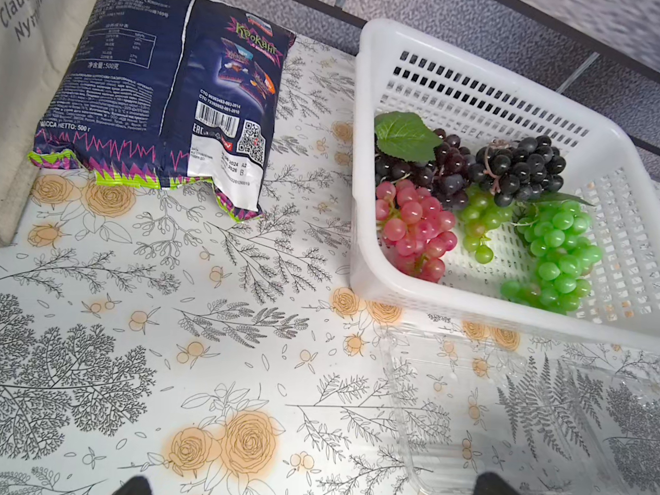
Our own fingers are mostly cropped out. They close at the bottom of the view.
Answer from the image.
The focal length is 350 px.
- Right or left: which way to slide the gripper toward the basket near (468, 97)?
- Right, I think.
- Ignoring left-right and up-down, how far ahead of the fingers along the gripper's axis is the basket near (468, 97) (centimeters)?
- About 36.4 centimeters.
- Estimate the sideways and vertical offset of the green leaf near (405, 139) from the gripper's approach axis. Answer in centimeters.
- Move the gripper 9.7 centimeters right and 5.6 centimeters up.
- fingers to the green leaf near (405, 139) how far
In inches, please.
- About 13.1 inches.
